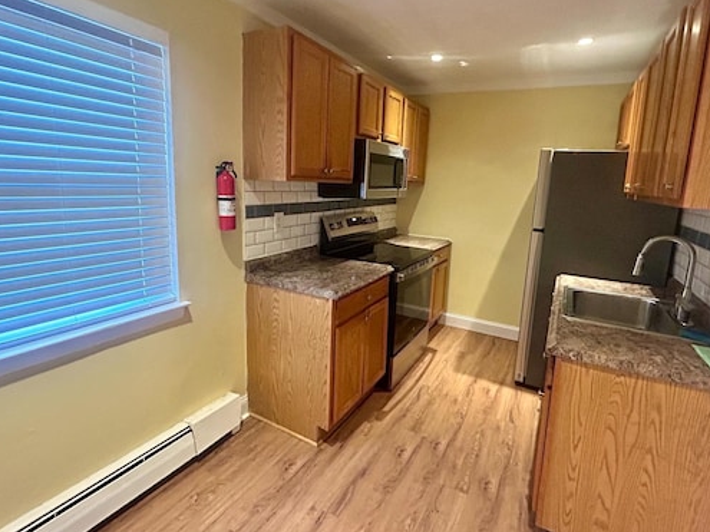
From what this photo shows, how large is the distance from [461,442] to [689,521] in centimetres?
111

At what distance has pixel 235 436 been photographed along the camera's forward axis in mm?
2298

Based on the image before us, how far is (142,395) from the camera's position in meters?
1.84

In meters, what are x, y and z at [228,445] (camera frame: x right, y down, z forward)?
(-0.70, 0.99, 2.23)

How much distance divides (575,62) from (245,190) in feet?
8.48

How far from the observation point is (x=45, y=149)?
137 centimetres

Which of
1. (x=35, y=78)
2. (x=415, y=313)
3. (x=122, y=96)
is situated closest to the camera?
(x=35, y=78)

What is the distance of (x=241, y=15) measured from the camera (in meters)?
1.94

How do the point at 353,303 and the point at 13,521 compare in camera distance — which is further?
the point at 353,303

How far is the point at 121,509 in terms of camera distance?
180 centimetres

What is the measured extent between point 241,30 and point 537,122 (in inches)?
102

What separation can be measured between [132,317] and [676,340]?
2.25 meters

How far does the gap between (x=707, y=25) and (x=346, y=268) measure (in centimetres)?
195

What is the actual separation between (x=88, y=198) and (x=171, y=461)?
50.5 inches

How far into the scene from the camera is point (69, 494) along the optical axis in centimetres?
161

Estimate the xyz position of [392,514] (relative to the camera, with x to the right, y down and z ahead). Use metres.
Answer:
(0.18, 1.12, 1.81)

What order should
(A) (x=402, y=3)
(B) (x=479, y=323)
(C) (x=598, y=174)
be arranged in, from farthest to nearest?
(B) (x=479, y=323), (C) (x=598, y=174), (A) (x=402, y=3)

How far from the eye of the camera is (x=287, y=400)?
2.28 meters

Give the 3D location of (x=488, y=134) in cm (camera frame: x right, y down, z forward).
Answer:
(128, -127, 343)

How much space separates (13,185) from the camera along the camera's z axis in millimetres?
1317

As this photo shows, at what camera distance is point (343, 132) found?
2.38 metres

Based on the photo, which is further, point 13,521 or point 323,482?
point 323,482
